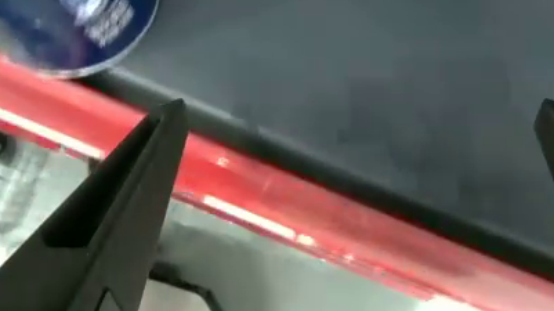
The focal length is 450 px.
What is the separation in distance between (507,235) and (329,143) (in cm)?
7.6

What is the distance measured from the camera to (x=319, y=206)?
0.170 m

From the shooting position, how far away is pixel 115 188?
97 millimetres

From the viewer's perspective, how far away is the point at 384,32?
0.180 meters

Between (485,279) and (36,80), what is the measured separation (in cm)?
18.8

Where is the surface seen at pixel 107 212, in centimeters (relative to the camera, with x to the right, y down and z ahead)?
(-3.2, 1.1, 9.1)

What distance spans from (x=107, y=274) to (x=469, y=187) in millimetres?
133

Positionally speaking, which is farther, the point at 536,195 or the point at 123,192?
the point at 536,195

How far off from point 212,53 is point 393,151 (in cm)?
7.9

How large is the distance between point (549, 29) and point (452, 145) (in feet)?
0.233

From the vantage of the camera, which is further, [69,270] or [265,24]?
[265,24]

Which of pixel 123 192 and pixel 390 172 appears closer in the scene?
pixel 123 192

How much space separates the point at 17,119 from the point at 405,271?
16.1cm

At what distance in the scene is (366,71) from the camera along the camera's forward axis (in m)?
0.177

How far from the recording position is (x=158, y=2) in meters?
0.181

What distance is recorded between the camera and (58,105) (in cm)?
18.4

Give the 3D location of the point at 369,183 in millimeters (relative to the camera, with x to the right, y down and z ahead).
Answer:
(35, 10, 168)

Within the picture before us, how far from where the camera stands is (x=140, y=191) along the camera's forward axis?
9.8 centimetres

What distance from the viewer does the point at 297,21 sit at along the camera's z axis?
18.1cm

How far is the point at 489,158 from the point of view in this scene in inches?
6.72

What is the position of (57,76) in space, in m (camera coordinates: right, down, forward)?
(-0.082, -0.030, 0.181)
